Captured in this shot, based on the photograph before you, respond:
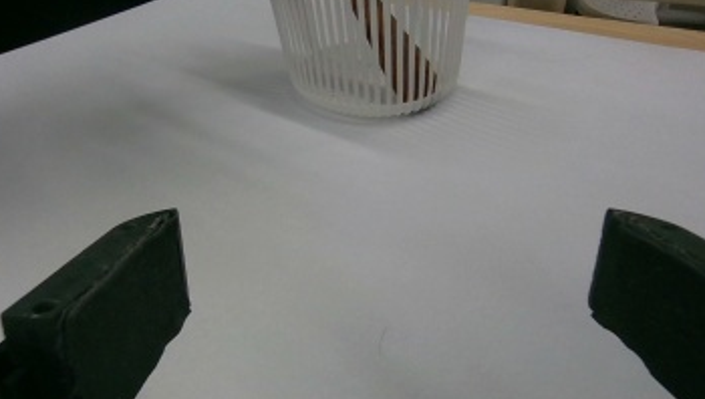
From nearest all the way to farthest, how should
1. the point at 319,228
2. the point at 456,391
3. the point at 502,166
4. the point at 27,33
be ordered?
the point at 456,391 → the point at 319,228 → the point at 502,166 → the point at 27,33

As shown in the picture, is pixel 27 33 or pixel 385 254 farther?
pixel 27 33

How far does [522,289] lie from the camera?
0.186 metres

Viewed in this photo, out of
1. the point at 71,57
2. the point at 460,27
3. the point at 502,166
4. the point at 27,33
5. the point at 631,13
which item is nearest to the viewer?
the point at 502,166

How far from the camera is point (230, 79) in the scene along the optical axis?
1.216 ft

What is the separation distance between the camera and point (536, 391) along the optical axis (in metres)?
0.153

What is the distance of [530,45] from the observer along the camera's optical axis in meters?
0.367

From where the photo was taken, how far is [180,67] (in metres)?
0.401

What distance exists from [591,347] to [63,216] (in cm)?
27.5

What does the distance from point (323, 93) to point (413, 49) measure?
67 mm

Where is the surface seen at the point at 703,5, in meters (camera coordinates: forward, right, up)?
(1.138, 0.913, 0.505)

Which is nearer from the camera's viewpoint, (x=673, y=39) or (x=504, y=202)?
(x=504, y=202)

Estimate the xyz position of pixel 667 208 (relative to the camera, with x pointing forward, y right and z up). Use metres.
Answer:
(0.213, 0.153, -0.004)

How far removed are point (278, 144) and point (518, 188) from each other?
0.151 metres

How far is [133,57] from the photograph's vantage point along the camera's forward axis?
432mm

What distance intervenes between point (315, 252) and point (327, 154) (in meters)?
0.082

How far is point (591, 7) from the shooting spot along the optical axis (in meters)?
1.702

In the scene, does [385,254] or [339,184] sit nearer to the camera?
[385,254]

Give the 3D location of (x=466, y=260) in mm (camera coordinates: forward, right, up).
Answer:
(201, 52, -28)

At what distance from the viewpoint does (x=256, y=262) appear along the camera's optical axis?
0.211 meters

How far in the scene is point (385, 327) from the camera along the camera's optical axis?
178 millimetres

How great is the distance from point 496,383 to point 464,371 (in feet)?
0.038

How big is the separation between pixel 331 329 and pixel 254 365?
3.3 centimetres
